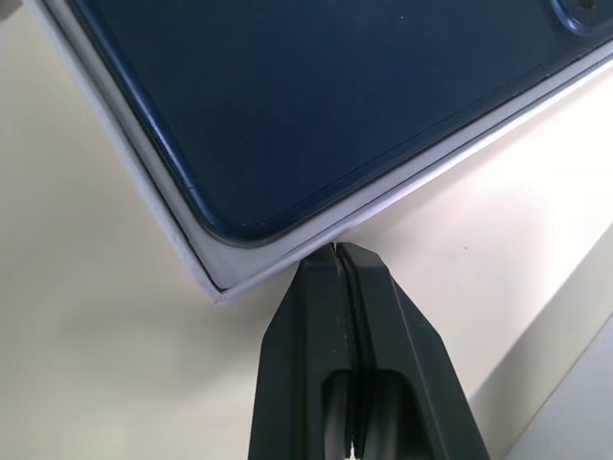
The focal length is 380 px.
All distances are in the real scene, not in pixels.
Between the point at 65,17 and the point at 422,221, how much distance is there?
0.105m

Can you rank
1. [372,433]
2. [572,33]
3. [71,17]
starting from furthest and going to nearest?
[572,33] → [71,17] → [372,433]

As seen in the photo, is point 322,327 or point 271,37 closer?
point 322,327

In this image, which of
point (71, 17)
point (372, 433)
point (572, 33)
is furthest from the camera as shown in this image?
point (572, 33)

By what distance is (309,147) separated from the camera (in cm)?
8.8

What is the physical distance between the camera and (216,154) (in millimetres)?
83

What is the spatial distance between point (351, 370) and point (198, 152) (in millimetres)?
54

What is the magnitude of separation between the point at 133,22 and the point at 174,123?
0.024 meters

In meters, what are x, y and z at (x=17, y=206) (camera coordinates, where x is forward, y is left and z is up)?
(0.090, 0.068, 0.006)

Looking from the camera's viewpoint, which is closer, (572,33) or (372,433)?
(372,433)

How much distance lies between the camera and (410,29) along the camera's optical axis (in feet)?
0.319

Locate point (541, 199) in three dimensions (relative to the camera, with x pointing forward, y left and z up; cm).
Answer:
(13.3, -8.5, 1.1)

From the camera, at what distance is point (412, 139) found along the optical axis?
0.095 metres

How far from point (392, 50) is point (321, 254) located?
5.5cm

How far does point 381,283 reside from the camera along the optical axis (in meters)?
0.072

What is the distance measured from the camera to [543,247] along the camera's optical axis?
0.131 m

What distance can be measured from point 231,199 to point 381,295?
0.038m

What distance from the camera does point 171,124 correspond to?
0.081 meters

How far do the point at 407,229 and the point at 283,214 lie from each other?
0.148 feet

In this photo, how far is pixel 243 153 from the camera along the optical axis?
0.084 meters

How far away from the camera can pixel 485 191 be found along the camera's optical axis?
12.5 centimetres

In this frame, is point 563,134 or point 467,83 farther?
point 563,134

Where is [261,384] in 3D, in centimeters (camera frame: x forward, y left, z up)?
(6.1, 0.7, -2.5)
